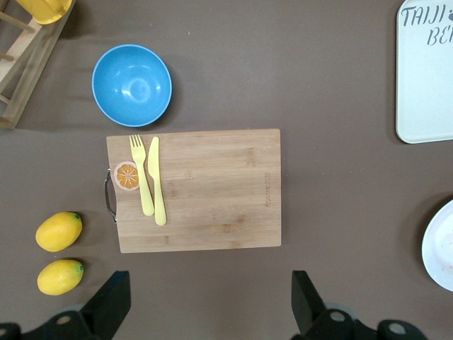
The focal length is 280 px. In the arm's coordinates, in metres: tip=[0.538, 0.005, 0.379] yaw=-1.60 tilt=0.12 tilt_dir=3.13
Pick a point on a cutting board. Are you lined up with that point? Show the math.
Cutting board: pixel (221, 176)
Spot straight below the gripper: (222, 165)
Offset right in the picture ≈ -0.003 m
Offset up in the picture ≈ -0.022 m
Picture right, in the arm's axes = (cos(yaw), sin(yaw)) = (cos(-1.60), sin(-1.60)) = (-0.029, -1.000)
Picture up, in the arm's axes = (-sin(yaw), cos(yaw)) = (1.000, -0.029)
Move = offset right * picture right + offset up * picture up = -0.003 * (-0.029, -1.000) + (-0.022) * (1.000, -0.029) = (-0.022, 0.004) m
New position = tip + move = (0.538, 0.005) + (-0.022, 0.004) = (0.516, 0.009) m
Length of the move = sqrt((-0.022)^2 + 0.004^2) = 0.022 m
Lined up (within 0.02 m)? 0.022 >= 0.02, so no
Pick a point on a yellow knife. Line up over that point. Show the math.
Yellow knife: pixel (153, 156)
Spot straight below the gripper: (222, 165)
Offset right in the picture ≈ -0.131 m
Offset up in the picture ≈ 0.021 m
Picture right, in the arm's axes = (cos(yaw), sin(yaw)) = (cos(-1.60), sin(-1.60)) = (-0.029, -1.000)
Picture up, in the arm's axes = (-sin(yaw), cos(yaw)) = (1.000, -0.029)
Move = offset right * picture right + offset up * picture up = -0.131 * (-0.029, -1.000) + 0.021 * (1.000, -0.029) = (0.025, 0.130) m
New position = tip + move = (0.538, 0.005) + (0.025, 0.130) = (0.563, 0.135) m
Length of the move = sqrt(0.025^2 + 0.130^2) = 0.132 m
Lined up before the move (within 0.02 m)? 0.132 >= 0.02, so no
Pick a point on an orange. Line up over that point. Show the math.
Orange: pixel (124, 173)
Spot straight below the gripper: (222, 165)
Offset right in the picture ≈ -0.187 m
Offset up in the picture ≈ -0.011 m
Picture right, in the arm's axes = (cos(yaw), sin(yaw)) = (cos(-1.60), sin(-1.60)) = (-0.029, -1.000)
Picture up, in the arm's axes = (-sin(yaw), cos(yaw)) = (1.000, -0.029)
Move = offset right * picture right + offset up * picture up = -0.187 * (-0.029, -1.000) + (-0.011) * (1.000, -0.029) = (-0.006, 0.187) m
New position = tip + move = (0.538, 0.005) + (-0.006, 0.187) = (0.532, 0.192) m
Length of the move = sqrt((-0.006)^2 + 0.187^2) = 0.187 m
Lined up before the move (within 0.02 m)? 0.187 >= 0.02, so no
